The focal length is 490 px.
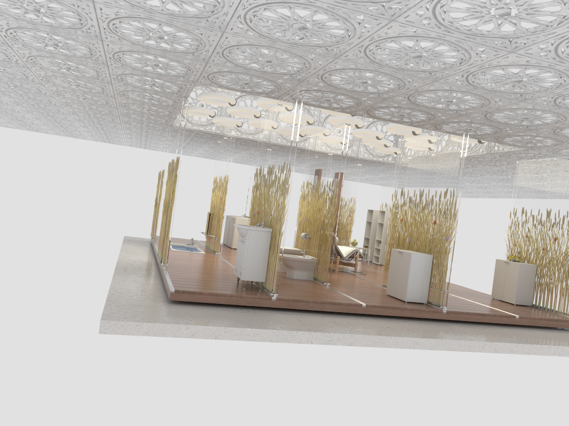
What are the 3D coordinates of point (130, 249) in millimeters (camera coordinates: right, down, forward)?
(-3380, 801, 10840)

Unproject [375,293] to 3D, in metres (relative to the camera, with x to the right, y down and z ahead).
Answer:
(1.42, 1.26, 7.66)

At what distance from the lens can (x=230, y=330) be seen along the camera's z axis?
5.02m

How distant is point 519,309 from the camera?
7.95 m

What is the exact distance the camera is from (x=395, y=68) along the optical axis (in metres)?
5.40

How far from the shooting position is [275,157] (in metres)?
6.77

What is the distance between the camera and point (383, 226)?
13585mm

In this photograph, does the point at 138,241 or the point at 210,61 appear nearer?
the point at 210,61

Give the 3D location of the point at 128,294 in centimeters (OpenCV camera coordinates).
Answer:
(-189, 99, 598)

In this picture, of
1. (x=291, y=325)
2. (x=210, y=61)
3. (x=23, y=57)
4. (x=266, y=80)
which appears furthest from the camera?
(x=23, y=57)

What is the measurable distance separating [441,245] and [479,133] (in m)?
2.34

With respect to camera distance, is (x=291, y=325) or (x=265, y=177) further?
(x=265, y=177)

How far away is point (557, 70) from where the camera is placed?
481cm

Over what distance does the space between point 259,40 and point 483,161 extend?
772cm

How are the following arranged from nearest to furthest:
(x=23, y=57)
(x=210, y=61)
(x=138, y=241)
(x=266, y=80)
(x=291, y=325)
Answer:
(x=291, y=325), (x=210, y=61), (x=266, y=80), (x=23, y=57), (x=138, y=241)

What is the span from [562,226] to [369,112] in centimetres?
374

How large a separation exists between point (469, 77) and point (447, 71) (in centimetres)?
28

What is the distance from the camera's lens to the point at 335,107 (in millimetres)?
7682

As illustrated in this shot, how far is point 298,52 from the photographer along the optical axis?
5.31m

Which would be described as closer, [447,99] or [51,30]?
[51,30]

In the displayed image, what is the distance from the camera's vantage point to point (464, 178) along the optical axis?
1482 centimetres

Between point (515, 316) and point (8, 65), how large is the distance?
858cm

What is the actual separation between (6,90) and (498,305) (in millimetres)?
10070
